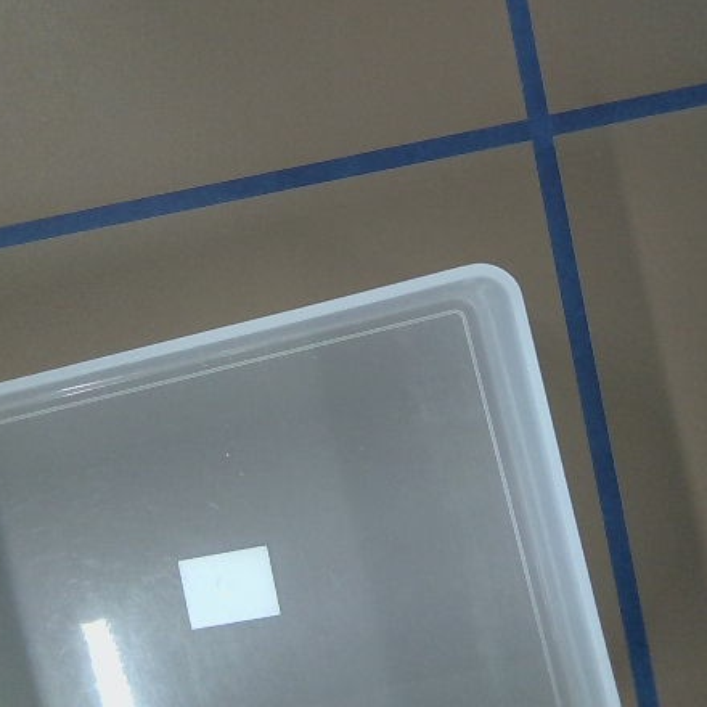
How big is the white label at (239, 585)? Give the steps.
Physical span ≈ 4.5 cm
Edge pixels: (185, 595), (272, 580)
Span in pixels = √((272 − 185)² + (595 − 580)²) = 88 px
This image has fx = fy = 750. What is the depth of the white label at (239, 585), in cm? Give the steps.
Depth = focal length × physical span ÷ span in pixels = 750 × 4.5 ÷ 88 = 38.4 cm
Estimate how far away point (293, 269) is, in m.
0.364
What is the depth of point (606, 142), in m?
0.349
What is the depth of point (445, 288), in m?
0.358
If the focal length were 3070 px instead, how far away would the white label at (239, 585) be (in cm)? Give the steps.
Depth = focal length × physical span ÷ span in pixels = 3070 × 4.5 ÷ 88 = 157.0 cm
